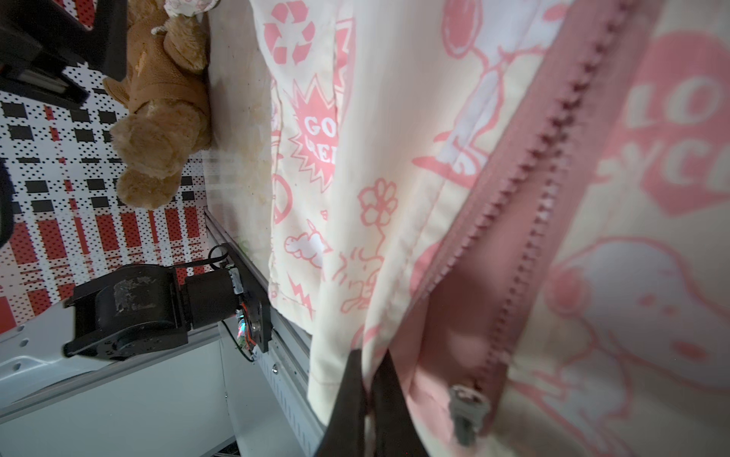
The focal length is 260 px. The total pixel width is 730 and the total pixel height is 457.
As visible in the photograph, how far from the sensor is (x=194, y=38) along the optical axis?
0.333 m

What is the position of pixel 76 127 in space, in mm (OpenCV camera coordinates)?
(-504, -158, 443)

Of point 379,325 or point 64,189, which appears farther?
point 64,189

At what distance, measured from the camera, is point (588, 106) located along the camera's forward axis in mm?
52

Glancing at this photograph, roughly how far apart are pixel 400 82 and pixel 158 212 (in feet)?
2.151

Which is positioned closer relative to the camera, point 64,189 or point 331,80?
point 331,80

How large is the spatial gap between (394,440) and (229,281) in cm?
33.1

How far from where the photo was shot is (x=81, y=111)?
44.2 centimetres

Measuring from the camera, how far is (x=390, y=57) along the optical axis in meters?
0.065

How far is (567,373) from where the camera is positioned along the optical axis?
0.070 metres

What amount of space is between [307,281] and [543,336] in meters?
0.122

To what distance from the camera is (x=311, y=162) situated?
14.2 centimetres

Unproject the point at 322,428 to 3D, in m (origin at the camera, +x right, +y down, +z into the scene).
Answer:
(-0.035, 0.151, 0.204)

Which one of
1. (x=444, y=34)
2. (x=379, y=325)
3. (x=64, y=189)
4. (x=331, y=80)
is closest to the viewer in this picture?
(x=444, y=34)

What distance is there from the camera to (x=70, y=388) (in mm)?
515

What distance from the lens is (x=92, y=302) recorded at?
0.843 ft

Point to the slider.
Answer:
(467, 406)

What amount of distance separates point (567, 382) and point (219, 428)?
0.997m
